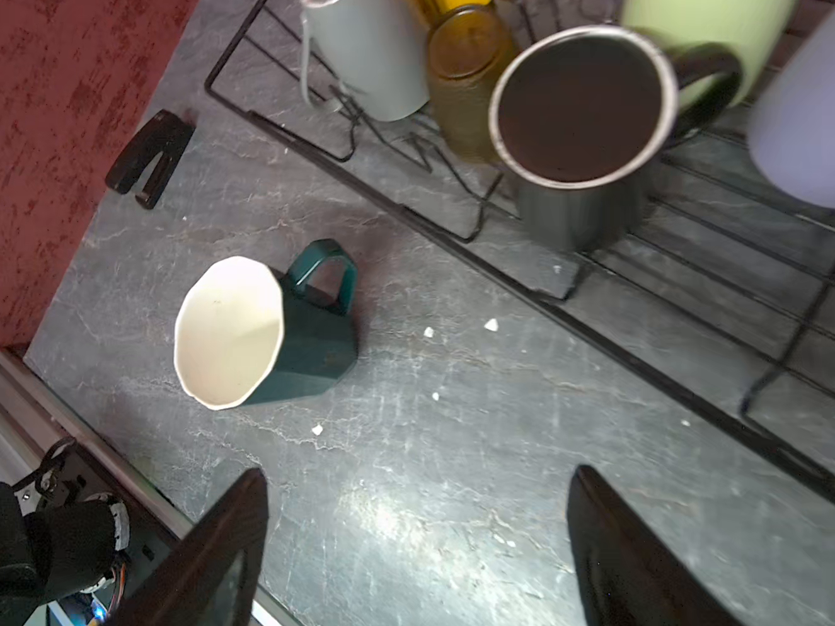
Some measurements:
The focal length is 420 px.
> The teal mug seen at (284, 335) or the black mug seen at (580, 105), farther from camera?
teal mug
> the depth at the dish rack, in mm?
263
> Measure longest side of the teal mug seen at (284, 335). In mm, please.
118
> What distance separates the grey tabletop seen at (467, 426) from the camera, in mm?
295
